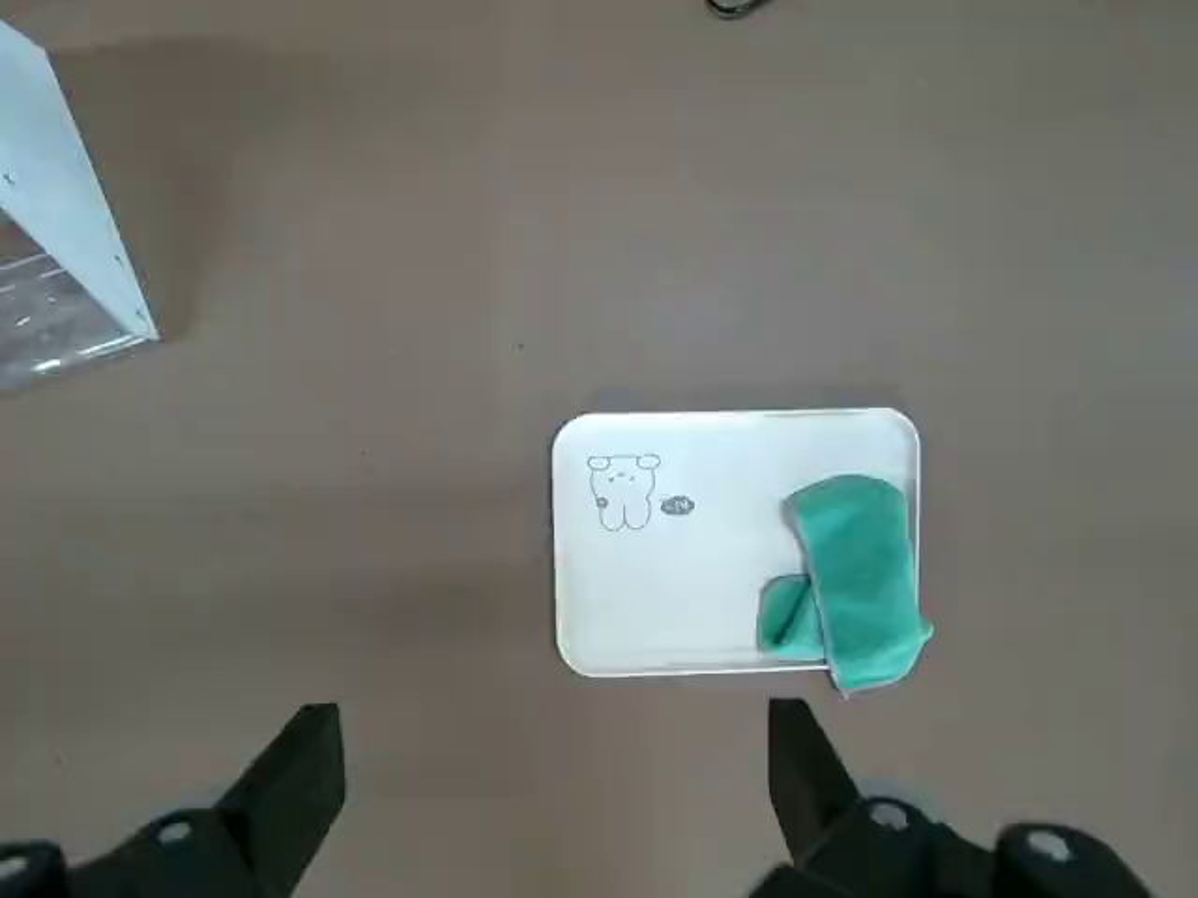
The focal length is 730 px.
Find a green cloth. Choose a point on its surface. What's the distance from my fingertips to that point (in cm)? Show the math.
Where the fingertips would meet: pixel (561, 706), depth ≈ 15.6 cm
Green cloth: pixel (852, 582), depth ≈ 58.6 cm
Ahead = object depth - fingertip depth = 58.6 - 15.6 = 43.0 cm
Right of the fingertips ≈ 21.2 cm
Down from the fingertips ≈ 5.1 cm
Distance = sqrt(ahead^2 + right^2 + down^2) = sqrt(43.0^2 + 21.2^2 + 5.1^2) = 48.2 cm
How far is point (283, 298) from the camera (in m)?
0.584
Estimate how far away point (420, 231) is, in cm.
58.5
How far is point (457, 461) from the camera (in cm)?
59.8
